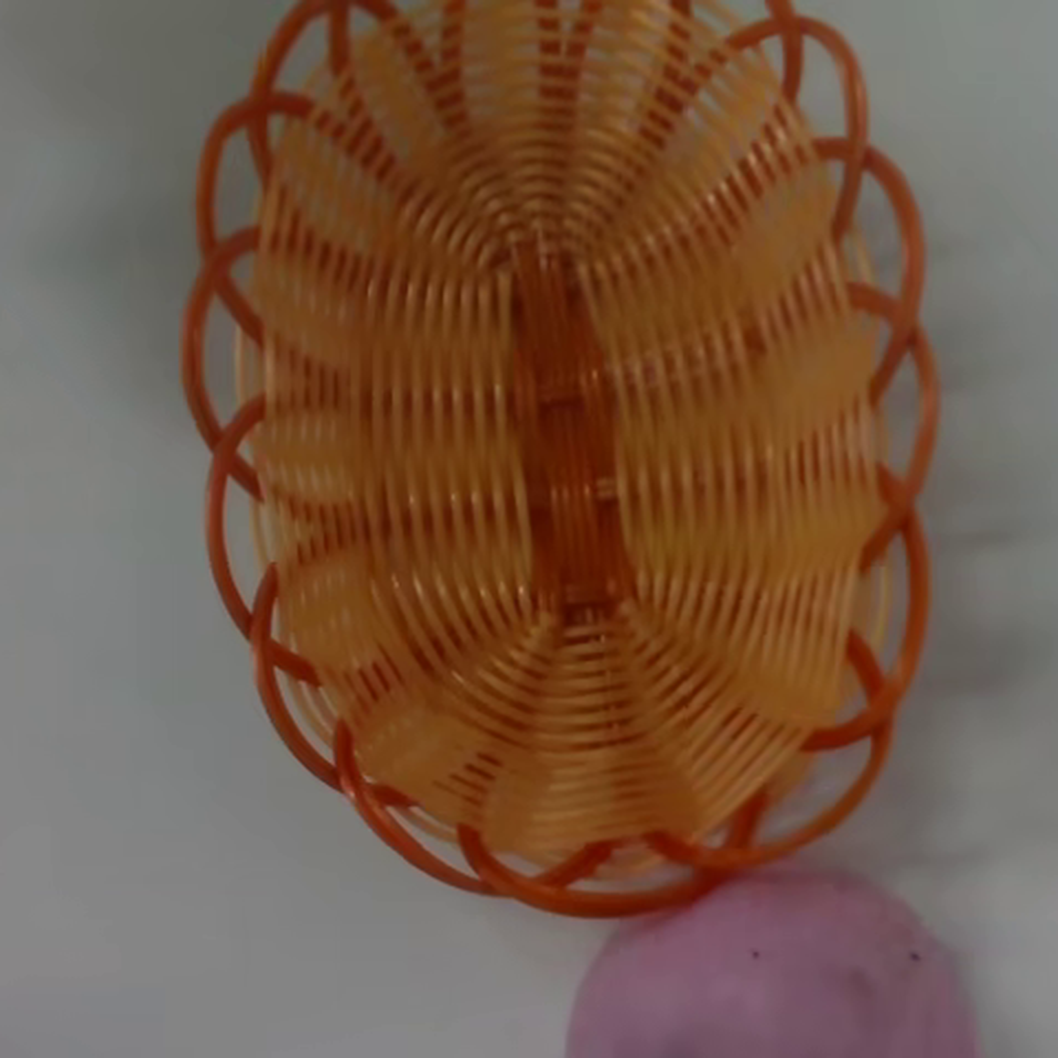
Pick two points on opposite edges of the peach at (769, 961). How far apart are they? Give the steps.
Physical size ≈ 5.5 cm
Opposite edges: (594, 961), (953, 961)
Apparent size = 953 - 594 = 359 px
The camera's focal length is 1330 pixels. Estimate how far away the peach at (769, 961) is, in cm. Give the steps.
Depth = focal length * physical size / apparent size = 1330 * 5.5 / 359 = 20.4 cm
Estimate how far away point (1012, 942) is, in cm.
23.7
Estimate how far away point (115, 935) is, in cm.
24.2
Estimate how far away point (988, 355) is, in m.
0.264
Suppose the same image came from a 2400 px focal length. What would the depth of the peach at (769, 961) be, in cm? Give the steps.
Depth = focal length * physical size / apparent size = 2400 * 5.5 / 359 = 36.8 cm
